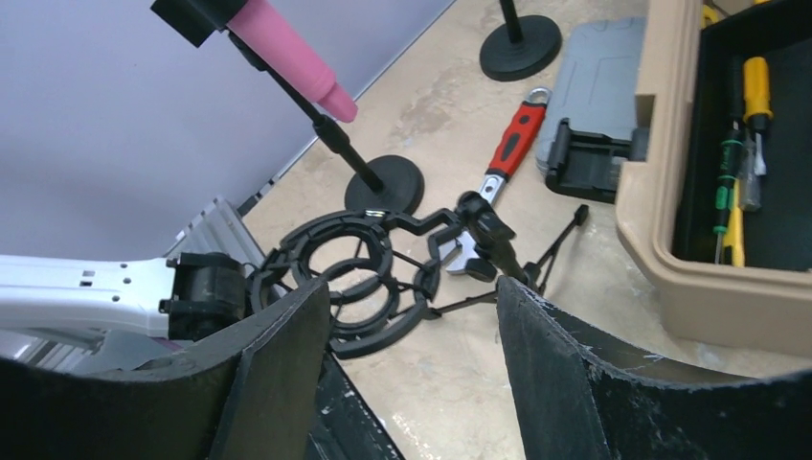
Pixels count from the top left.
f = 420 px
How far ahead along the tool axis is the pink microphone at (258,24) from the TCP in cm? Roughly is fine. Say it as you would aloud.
twenty-two centimetres
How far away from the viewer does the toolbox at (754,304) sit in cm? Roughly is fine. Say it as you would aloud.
nineteen centimetres
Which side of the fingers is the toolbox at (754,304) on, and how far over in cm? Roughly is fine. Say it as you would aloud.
sixteen centimetres to the right
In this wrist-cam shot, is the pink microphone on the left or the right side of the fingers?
left
